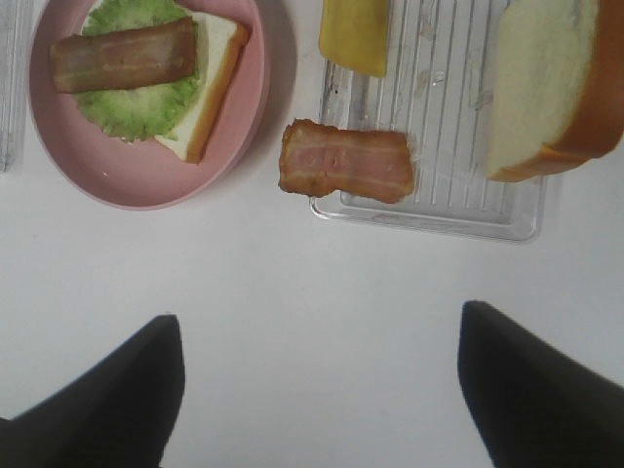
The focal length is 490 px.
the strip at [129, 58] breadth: 0.043 meters
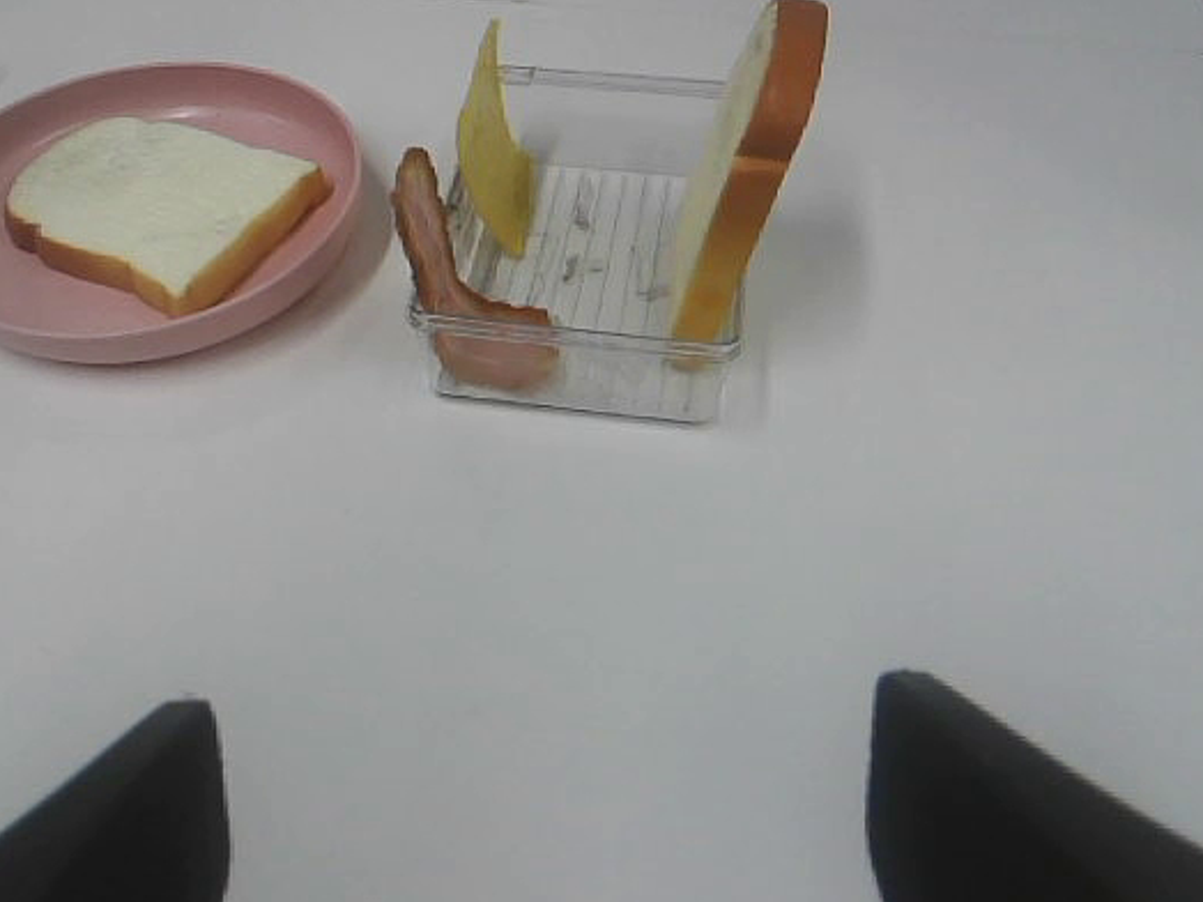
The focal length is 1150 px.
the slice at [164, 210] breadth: 0.125 meters
